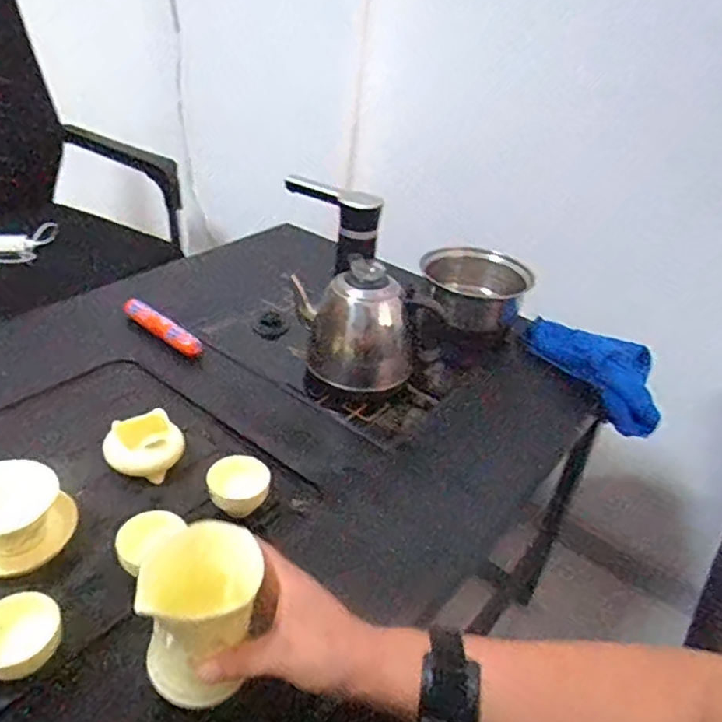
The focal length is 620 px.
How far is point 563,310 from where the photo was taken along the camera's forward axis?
119.6 cm

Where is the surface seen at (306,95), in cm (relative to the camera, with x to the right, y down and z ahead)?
(-12.9, -60.3, 139.7)

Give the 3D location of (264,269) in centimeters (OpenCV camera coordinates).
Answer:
(-17.9, -16.6, 111.1)

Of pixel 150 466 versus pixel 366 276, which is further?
pixel 366 276

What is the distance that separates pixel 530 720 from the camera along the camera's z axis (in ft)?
1.282

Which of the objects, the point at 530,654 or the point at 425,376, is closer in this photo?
the point at 530,654

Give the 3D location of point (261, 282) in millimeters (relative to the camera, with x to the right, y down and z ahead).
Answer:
(-179, -139, 1086)

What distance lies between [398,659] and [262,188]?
132.4 cm

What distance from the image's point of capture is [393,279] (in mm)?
772

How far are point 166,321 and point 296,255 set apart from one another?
379mm

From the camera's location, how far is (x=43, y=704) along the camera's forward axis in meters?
0.446

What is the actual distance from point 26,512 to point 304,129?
1.147 metres

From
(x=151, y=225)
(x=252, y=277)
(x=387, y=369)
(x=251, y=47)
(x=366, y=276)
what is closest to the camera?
(x=366, y=276)

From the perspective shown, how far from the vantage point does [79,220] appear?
1.389m

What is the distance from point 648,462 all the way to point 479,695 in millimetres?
810

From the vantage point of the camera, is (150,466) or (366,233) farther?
(366,233)

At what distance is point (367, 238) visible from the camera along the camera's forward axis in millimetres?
818

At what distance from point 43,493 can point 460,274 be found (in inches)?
27.38

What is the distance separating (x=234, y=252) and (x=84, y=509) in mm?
626

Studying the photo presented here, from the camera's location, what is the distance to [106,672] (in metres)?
0.464

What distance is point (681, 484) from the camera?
3.610 feet

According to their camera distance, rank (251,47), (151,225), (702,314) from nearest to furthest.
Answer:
1. (702,314)
2. (251,47)
3. (151,225)

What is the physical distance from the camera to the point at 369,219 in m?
0.811
